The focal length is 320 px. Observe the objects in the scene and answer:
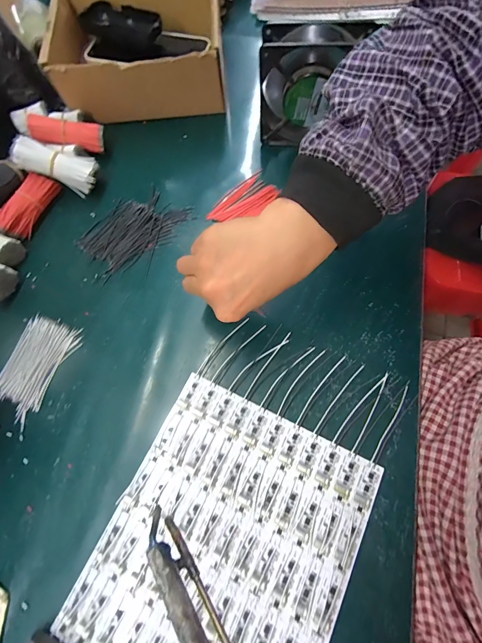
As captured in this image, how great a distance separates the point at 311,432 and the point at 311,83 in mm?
371

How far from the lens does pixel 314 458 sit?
295 millimetres

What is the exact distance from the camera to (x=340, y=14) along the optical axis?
0.52 m

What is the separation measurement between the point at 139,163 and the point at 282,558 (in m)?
0.48

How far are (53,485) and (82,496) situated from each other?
30mm

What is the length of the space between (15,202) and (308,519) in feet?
1.53

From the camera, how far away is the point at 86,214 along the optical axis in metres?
0.41

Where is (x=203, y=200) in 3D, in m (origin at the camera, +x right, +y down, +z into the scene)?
(-0.048, -0.155, 0.417)

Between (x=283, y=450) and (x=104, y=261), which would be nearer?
(x=283, y=450)

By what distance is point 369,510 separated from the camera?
27.7cm

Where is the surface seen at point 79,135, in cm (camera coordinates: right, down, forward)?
(-21.0, -24.1, 42.1)

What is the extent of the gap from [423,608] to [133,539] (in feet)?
0.96

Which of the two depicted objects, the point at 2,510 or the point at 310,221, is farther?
the point at 2,510

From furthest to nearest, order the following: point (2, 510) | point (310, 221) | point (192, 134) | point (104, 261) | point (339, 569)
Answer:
point (192, 134), point (104, 261), point (2, 510), point (339, 569), point (310, 221)

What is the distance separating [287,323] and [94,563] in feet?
0.89

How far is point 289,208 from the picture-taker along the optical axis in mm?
226

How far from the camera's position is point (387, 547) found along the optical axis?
269 mm

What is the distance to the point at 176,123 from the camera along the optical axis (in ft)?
1.53

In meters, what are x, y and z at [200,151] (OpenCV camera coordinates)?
(-0.056, -0.235, 0.451)

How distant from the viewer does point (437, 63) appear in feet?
0.68

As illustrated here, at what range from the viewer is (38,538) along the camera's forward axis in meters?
0.29

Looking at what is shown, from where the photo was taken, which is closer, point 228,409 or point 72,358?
point 228,409

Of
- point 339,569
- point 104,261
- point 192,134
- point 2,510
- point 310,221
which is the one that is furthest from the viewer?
point 192,134
